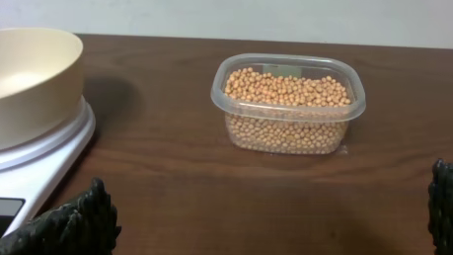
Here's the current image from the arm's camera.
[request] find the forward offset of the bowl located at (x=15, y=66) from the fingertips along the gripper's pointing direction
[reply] Roughly 27.1 cm
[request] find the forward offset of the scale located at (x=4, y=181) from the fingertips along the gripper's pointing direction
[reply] Roughly 14.5 cm
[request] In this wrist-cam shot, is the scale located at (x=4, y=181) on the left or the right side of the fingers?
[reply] Left
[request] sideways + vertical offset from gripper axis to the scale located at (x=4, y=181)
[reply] Left: 22.5 cm and down: 11.6 cm
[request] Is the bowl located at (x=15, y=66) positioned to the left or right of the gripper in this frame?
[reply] Left
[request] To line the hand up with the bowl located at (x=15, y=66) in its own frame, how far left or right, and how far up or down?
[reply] Left: 28.6 cm and down: 5.6 cm
